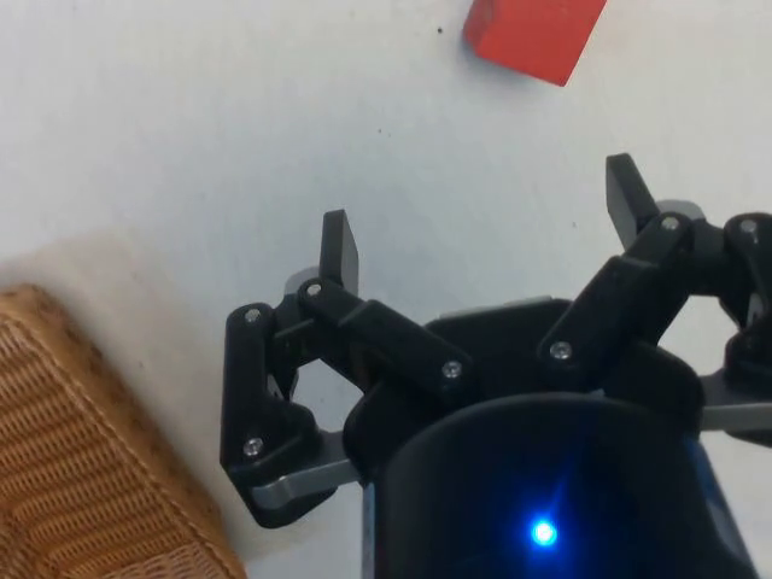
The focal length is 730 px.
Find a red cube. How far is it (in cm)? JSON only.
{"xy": [532, 34], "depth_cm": 35.3}
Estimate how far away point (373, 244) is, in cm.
46.1
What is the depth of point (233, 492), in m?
0.566
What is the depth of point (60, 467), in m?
0.523
